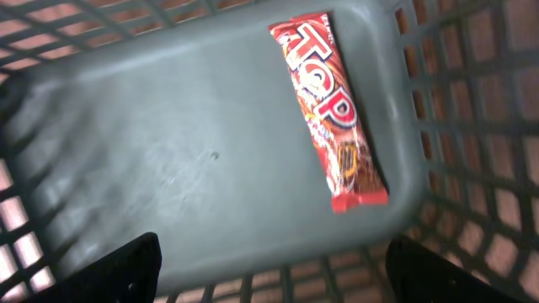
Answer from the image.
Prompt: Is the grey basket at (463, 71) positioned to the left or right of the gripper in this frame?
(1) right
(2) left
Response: 1

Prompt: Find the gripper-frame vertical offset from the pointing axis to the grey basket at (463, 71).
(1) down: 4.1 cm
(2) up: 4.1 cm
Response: 2

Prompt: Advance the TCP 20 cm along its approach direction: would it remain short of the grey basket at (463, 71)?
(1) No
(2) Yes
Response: 1

